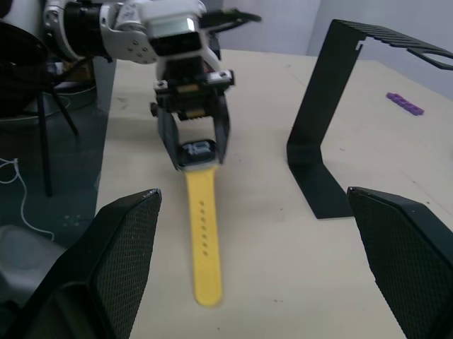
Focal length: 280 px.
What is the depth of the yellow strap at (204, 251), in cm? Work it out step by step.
Physical size ≈ 10.8 cm
Endpoints: (200, 170), (207, 305)
Size in pixels = √((207 - 200)² + (305 - 170)²) = 135 px
Distance = focal length · physical size / size in pixels = 280 · 10.8 / 135 = 22.4 cm
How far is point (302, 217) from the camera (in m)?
0.298
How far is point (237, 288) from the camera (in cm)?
22.5
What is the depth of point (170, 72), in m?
0.248
